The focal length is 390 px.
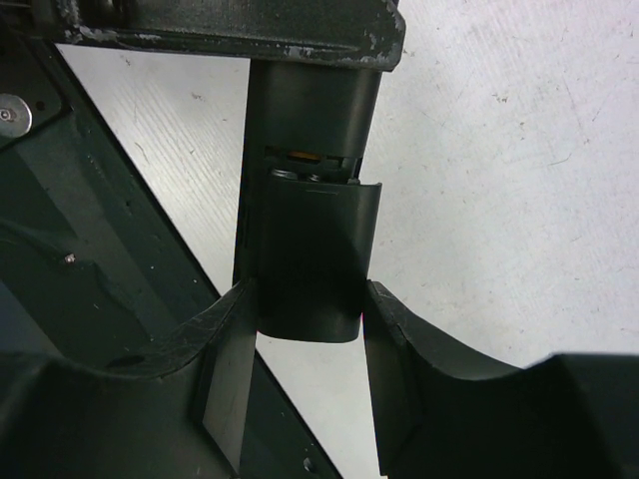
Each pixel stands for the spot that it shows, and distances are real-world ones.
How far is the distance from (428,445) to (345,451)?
334mm

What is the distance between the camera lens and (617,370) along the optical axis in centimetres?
3.3

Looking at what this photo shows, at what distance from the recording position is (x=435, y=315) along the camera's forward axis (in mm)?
334

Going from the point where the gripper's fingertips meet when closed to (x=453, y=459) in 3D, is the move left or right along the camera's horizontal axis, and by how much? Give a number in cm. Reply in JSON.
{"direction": "right", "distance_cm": 2.4}

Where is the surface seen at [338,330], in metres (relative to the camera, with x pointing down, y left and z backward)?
(0.035, -0.008, -0.147)

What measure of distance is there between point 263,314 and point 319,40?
93 millimetres

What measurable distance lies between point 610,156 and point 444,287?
0.168m

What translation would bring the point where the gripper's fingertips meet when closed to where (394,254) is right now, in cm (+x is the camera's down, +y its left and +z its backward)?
(-0.5, -6.6, -16.9)

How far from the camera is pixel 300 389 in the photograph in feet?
1.121

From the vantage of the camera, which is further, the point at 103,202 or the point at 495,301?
the point at 495,301

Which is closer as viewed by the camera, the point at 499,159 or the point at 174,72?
the point at 174,72

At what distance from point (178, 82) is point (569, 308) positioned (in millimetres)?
369

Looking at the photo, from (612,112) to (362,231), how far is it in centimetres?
29.0

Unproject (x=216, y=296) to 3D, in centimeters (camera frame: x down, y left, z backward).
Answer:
(4.8, 8.2, -32.0)

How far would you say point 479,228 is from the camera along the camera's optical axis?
318 mm

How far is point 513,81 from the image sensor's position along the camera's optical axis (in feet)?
0.961

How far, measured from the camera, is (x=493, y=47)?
28.6cm

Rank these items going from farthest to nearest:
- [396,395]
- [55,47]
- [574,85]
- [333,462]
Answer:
[333,462] → [574,85] → [55,47] → [396,395]

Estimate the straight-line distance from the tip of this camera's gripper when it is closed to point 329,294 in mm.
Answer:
11

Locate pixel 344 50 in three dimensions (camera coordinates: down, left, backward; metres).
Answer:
(-0.049, -0.007, -0.103)

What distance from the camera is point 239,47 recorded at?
0.325 ft

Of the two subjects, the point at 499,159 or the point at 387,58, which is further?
the point at 499,159

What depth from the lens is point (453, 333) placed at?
0.339m

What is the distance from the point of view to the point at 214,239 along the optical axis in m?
0.306

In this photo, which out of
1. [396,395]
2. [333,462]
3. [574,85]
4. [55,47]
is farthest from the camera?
[333,462]

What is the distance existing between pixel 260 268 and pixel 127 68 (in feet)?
0.721

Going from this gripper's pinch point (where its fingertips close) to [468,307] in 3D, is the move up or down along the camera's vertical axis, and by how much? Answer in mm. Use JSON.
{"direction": "down", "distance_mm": 41}
